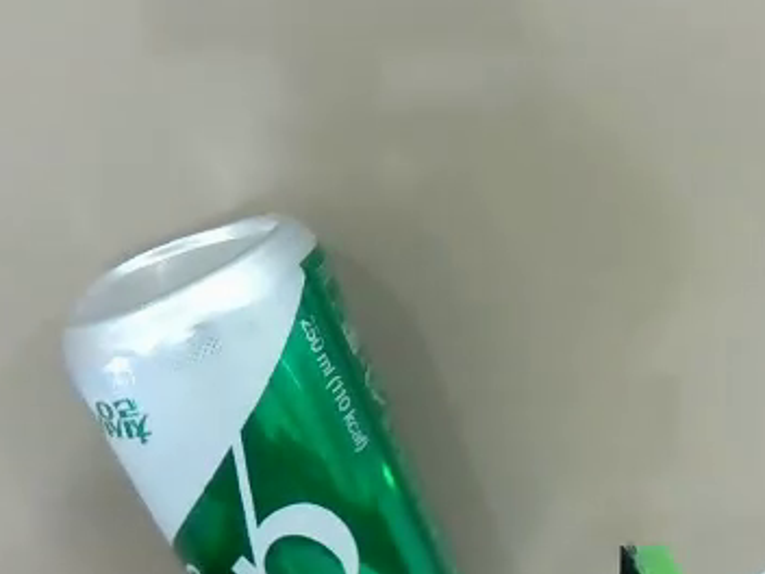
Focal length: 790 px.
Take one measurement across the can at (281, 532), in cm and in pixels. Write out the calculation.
Real span ~ 4.5 cm
Edges: (189, 571), (409, 479)
Apparent span = sqrt((409 - 189)**2 + (571 - 479)**2) = 238 px
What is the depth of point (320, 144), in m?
0.165
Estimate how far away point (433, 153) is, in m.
0.169
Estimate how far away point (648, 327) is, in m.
0.190
